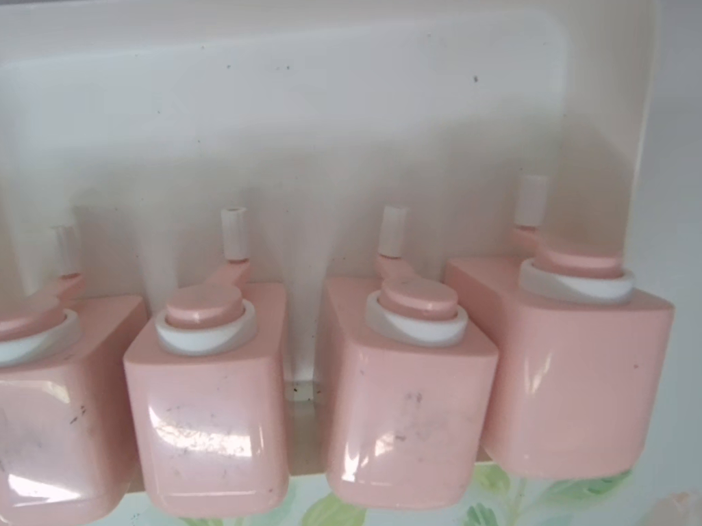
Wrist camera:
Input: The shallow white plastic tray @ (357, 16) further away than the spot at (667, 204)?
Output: No
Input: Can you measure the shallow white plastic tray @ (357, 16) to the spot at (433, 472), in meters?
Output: 0.168 meters or so.
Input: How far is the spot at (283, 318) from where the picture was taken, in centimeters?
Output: Approximately 17.8 centimeters.
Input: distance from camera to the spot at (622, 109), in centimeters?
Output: Looks like 19.8 centimeters.
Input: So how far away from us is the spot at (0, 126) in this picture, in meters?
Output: 0.189 meters.
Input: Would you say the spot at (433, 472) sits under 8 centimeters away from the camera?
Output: No
